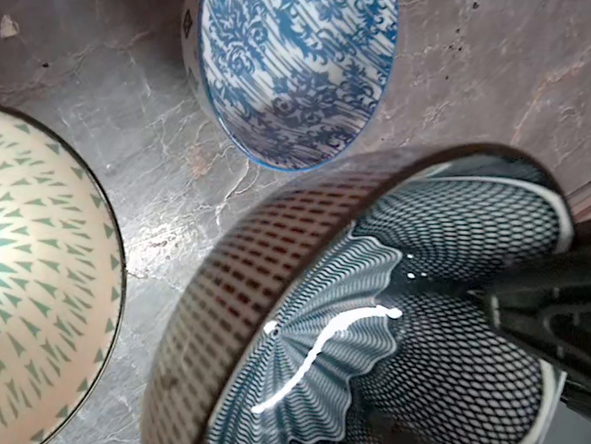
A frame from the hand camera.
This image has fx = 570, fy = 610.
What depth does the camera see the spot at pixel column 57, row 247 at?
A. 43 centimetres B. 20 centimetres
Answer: B
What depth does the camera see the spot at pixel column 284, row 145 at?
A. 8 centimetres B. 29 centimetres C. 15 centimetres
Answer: B
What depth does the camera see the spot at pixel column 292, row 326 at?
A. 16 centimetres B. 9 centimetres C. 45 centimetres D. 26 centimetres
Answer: A
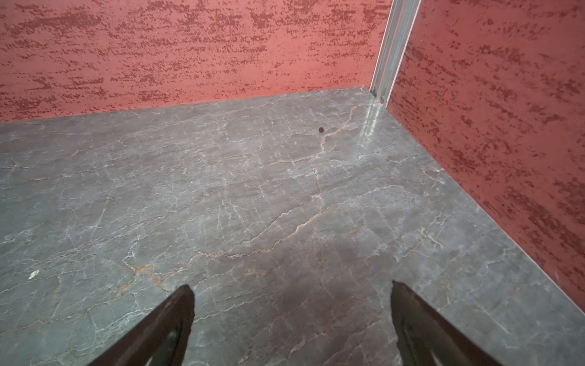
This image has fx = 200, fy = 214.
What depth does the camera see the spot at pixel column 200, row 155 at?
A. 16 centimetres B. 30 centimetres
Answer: B
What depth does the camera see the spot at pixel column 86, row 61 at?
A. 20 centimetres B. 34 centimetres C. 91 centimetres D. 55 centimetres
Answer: B
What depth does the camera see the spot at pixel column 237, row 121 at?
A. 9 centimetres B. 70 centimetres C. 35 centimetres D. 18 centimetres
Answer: C
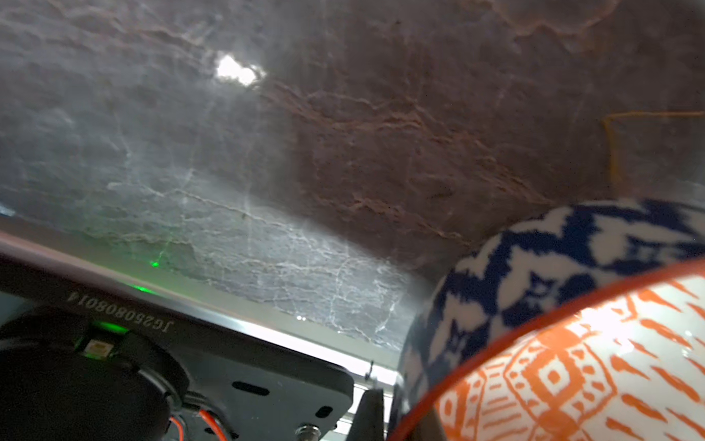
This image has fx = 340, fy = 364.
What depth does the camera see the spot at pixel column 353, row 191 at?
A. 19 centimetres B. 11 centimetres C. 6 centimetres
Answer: B
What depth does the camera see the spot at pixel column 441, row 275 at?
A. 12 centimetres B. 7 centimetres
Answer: A
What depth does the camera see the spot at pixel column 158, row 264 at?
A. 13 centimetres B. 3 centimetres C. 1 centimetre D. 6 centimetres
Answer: A
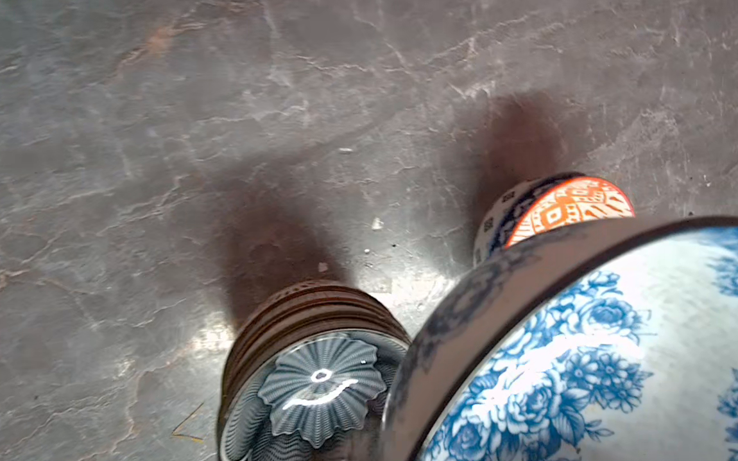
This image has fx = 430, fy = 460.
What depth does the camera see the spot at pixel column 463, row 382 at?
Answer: 7 centimetres
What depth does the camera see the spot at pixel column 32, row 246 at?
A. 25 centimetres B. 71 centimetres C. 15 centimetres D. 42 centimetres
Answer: A
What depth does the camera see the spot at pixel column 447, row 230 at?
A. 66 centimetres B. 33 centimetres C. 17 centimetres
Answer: B
